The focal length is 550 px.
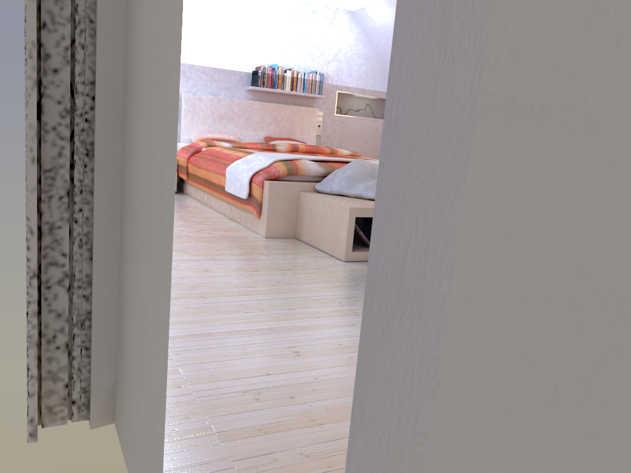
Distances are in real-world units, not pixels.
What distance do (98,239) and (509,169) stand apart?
815 mm

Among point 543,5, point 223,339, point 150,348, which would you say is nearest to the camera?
point 543,5

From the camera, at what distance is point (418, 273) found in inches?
32.4

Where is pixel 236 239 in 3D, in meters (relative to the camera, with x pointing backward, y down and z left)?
(-3.36, 0.02, 0.48)

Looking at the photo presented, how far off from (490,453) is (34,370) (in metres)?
0.88

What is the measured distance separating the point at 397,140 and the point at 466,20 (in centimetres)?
21

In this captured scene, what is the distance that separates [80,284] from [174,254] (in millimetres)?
1684

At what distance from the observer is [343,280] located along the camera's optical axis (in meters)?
2.62

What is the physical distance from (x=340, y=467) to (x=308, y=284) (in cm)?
138

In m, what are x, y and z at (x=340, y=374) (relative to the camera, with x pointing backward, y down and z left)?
(-1.57, 0.40, -0.07)

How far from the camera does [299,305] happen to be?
7.12 feet

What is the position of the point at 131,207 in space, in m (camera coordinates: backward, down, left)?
(-1.01, -0.05, 0.34)

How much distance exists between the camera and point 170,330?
1.79m

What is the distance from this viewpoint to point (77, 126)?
1097 mm

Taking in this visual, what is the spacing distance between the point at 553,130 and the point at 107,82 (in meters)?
0.82

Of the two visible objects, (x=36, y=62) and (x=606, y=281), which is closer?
(x=606, y=281)

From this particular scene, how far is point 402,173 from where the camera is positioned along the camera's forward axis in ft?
2.81

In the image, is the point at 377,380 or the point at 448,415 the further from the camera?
the point at 377,380

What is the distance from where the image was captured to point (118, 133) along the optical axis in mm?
1105

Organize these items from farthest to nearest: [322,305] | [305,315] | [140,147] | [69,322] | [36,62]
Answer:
1. [322,305]
2. [305,315]
3. [69,322]
4. [36,62]
5. [140,147]

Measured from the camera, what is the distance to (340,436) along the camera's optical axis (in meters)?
1.25

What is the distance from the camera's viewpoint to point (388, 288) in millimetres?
892

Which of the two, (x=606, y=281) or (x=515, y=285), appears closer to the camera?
(x=515, y=285)
